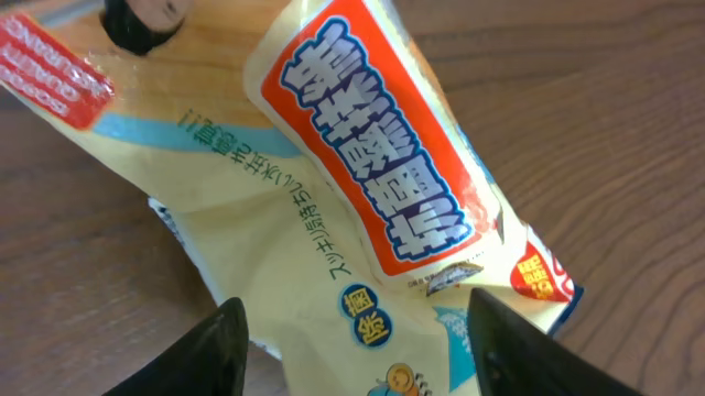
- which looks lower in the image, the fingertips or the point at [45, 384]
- the point at [45, 384]
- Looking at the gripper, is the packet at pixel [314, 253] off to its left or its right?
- left
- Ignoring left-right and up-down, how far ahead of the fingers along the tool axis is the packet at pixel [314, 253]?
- 2.7 centimeters
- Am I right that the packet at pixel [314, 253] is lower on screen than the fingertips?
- no
